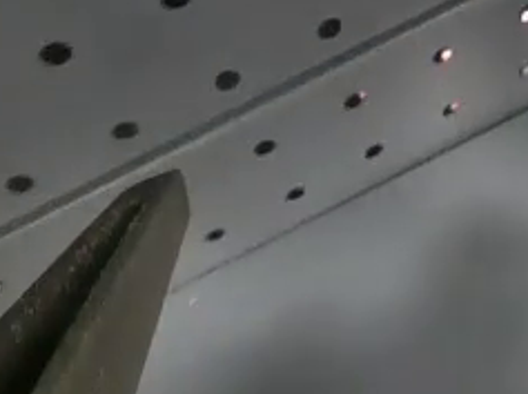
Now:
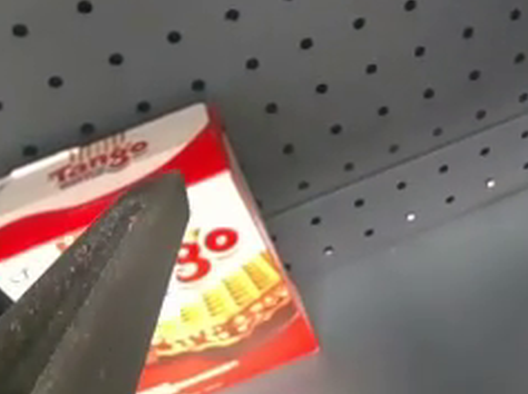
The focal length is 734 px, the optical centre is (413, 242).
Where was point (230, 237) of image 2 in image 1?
out of view
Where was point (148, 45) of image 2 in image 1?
out of view
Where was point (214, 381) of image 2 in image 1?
out of view
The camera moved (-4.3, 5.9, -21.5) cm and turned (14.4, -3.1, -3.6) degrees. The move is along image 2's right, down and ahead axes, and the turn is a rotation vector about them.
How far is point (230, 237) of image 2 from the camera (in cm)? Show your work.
In image 1: out of view, so can't triangulate
Depth by eye: about 30.0 cm
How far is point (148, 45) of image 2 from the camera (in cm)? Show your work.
In image 1: out of view, so can't triangulate
Depth by eye: about 28.9 cm
